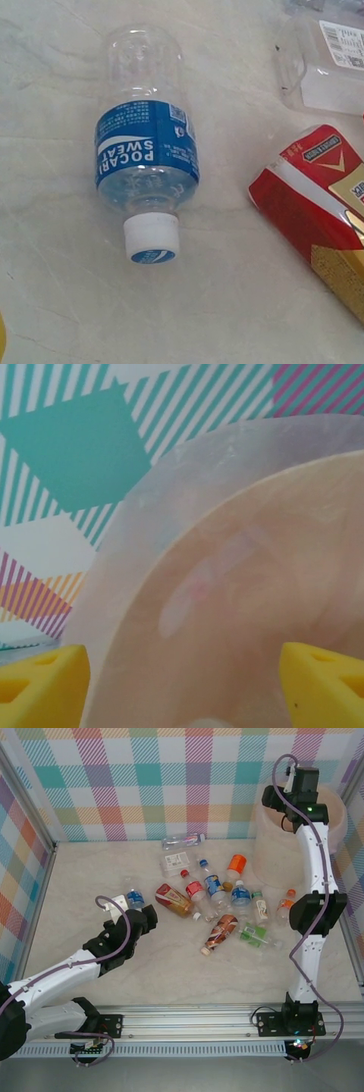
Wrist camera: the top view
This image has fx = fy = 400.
how much to nudge the hand left or right for the white cap near [151, 237]
No need to be exact. 3 centimetres left
What is the separation between the fingertips and the red-and-gold bottle near [358, 230]? No need to be exact. 17 centimetres
What's the along-axis gap between the gripper tips and the white cap near [151, 237]? No need to be exact. 11 centimetres
